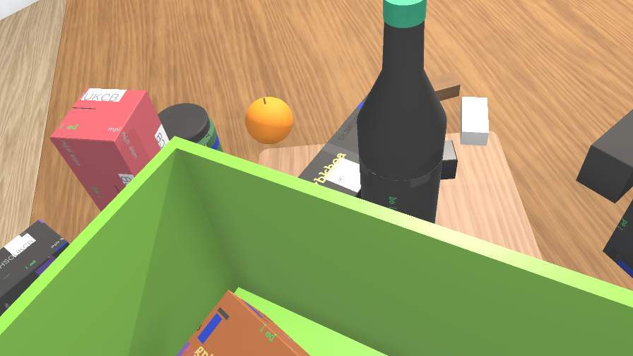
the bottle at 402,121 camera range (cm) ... 39.2
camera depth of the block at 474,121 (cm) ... 64.5
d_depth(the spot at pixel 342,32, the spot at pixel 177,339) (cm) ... 39.3
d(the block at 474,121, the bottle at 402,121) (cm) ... 28.9
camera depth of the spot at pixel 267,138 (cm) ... 66.2
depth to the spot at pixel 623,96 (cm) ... 68.7
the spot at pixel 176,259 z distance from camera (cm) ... 43.1
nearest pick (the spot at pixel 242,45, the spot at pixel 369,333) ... spot at pixel 369,333
